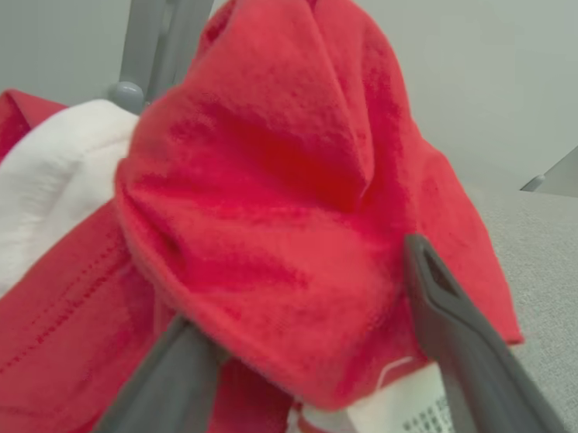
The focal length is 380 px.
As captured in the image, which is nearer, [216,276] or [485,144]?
[216,276]

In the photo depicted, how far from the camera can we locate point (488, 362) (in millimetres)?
65

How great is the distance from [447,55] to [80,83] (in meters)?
0.52

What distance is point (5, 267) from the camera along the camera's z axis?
112mm

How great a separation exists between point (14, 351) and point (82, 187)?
4.6 centimetres

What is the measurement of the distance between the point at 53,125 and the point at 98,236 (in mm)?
36

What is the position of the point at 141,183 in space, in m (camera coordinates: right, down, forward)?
(-0.034, -0.008, 0.091)

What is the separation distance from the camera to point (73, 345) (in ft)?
0.33

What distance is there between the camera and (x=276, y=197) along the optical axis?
9.7cm

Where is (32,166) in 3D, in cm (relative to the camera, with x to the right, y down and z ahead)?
(-7.2, -1.4, 11.0)

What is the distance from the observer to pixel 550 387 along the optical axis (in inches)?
9.47

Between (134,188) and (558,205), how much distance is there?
0.59 m

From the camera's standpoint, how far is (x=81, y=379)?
100 mm

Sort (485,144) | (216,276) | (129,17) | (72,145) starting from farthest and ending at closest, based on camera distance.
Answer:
(485,144) > (129,17) > (72,145) > (216,276)

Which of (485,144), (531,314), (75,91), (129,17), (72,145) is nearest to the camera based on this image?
(72,145)

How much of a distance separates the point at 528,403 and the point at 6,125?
0.597 feet

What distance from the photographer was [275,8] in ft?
0.29

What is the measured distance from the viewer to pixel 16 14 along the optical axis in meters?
0.39

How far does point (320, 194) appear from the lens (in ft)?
0.32

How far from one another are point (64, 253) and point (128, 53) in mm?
422

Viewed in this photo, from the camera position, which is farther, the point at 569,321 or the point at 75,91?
the point at 75,91

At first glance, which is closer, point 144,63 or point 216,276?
point 216,276

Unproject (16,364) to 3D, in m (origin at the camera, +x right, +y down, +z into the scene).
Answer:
(-0.070, 0.038, 0.101)
